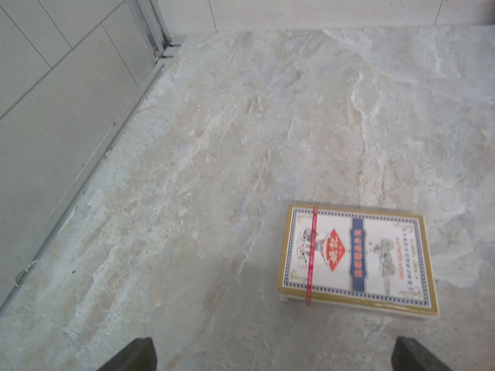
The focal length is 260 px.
Please report the left/right offset of the card box at pixel (355, 255) from the gripper. Reply in plain English.
=> Maybe 4.7 centimeters right.
Forward distance along the gripper's pointing direction, fingertips to the card box at pixel (355, 255)? Reply in plain English.
=> 6.0 centimeters ahead.
